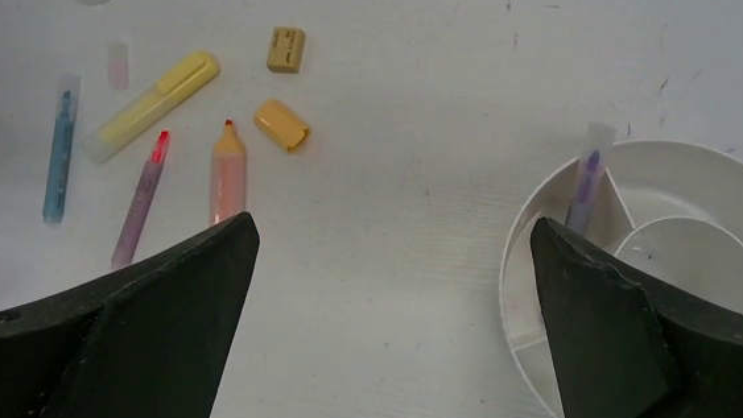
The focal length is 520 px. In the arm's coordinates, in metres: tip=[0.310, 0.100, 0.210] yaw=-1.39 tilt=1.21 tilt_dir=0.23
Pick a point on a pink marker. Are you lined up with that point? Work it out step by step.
Pink marker: pixel (152, 170)
Going straight down, the gripper lands at: (450, 291)
Offset right in the picture ≈ -0.216 m
Offset up in the picture ≈ 0.086 m
Picture right, in the arm's axes = (cos(yaw), sin(yaw)) = (cos(-1.39), sin(-1.39)) = (0.180, -0.984)
Picture up, in the arm's axes = (-sin(yaw), cos(yaw)) = (0.984, 0.180)
Move = offset right × picture right + offset up × picture up = -0.216 × (0.180, -0.984) + 0.086 × (0.984, 0.180) = (0.046, 0.228) m
Goal = tip + move = (0.310, 0.100) + (0.046, 0.228) = (0.356, 0.328) m
Length of the move = √(0.046² + 0.228²) = 0.233 m
Lined up (within 0.02 m)? 0.233 ≥ 0.02, so no
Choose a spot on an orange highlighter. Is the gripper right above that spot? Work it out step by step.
Orange highlighter: pixel (227, 190)
Going straight down, the gripper lands at: (450, 291)
Offset right in the picture ≈ -0.152 m
Offset up in the picture ≈ 0.067 m
Picture right, in the arm's axes = (cos(yaw), sin(yaw)) = (cos(-1.39), sin(-1.39)) = (0.180, -0.984)
Picture up, in the arm's axes = (-sin(yaw), cos(yaw)) = (0.984, 0.180)
Move = offset right × picture right + offset up × picture up = -0.152 × (0.180, -0.984) + 0.067 × (0.984, 0.180) = (0.039, 0.162) m
Goal = tip + move = (0.310, 0.100) + (0.039, 0.162) = (0.349, 0.262) m
Length of the move = √(0.039² + 0.162²) = 0.167 m
Lined up (within 0.02 m)? 0.167 ≥ 0.02, so no
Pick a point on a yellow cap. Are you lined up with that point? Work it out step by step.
Yellow cap: pixel (275, 118)
Going straight down, the gripper lands at: (450, 291)
Offset right in the picture ≈ -0.120 m
Offset up in the picture ≈ 0.118 m
Picture right, in the arm's axes = (cos(yaw), sin(yaw)) = (cos(-1.39), sin(-1.39)) = (0.180, -0.984)
Picture up, in the arm's axes = (-sin(yaw), cos(yaw)) = (0.984, 0.180)
Move = offset right × picture right + offset up × picture up = -0.120 × (0.180, -0.984) + 0.118 × (0.984, 0.180) = (0.095, 0.139) m
Goal = tip + move = (0.310, 0.100) + (0.095, 0.139) = (0.405, 0.239) m
Length of the move = √(0.095² + 0.139²) = 0.168 m
Lined up (within 0.02 m)? 0.168 ≥ 0.02, so no
